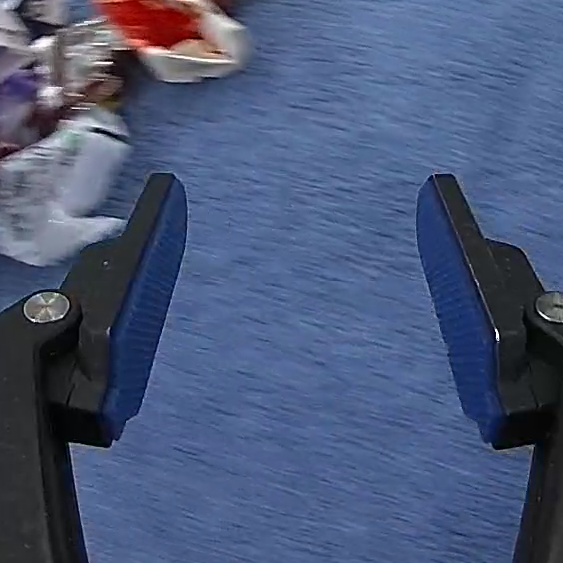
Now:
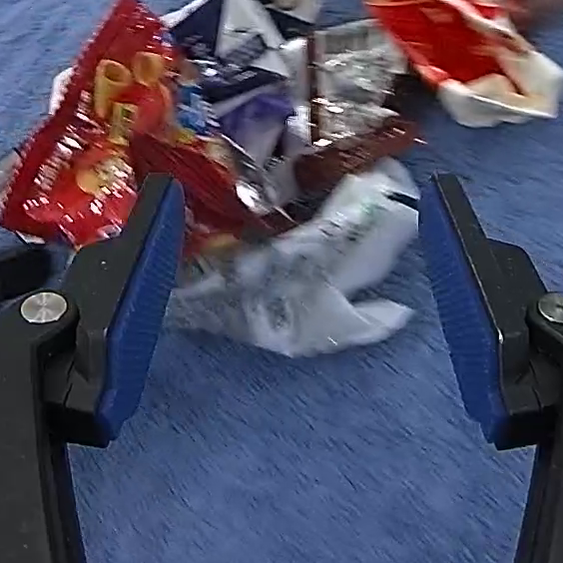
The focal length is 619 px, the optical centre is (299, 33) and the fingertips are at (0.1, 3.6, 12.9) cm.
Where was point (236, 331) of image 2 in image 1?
out of view
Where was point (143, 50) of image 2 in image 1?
out of view
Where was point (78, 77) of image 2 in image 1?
out of view
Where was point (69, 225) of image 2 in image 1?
out of view
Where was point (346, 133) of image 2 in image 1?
[73, 95]
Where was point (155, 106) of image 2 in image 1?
out of view
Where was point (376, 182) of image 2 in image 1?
[81, 121]
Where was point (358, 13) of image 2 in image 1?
[94, 12]
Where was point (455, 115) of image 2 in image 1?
[158, 74]
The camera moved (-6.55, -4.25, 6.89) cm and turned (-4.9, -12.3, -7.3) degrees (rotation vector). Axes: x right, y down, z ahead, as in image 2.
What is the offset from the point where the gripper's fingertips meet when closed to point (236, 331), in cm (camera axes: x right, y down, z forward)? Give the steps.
Same point in image 1: out of view, so can't triangulate
Depth by eye ≈ 18.2 cm
Right of the camera ≈ -2.0 cm
Down from the camera ≈ 9.6 cm
From the fingertips = (right, down, depth) - fingertips = (-2.0, 9.6, 18.2) - (0.1, 3.6, 12.9) = (-2.1, 6.0, 5.3) cm
Would the fingertips close on that exact spot? no
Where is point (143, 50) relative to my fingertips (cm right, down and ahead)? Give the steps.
Same point in image 1: out of view, so can't triangulate
Depth by eye ≈ 18.7 cm
Right of the camera = (x - centre x) * depth / focal length = (143 - 299) * 18.7 / 619 = -4.7 cm
Down from the camera = (y - centre y) * depth / focal length = (50 - 33) * 18.7 / 619 = 0.5 cm
From the fingertips = (right, down, depth) - fingertips = (-4.7, 0.5, 18.7) - (0.1, 3.6, 12.9) = (-4.8, -3.1, 5.8) cm
Would the fingertips close on that exact spot? no
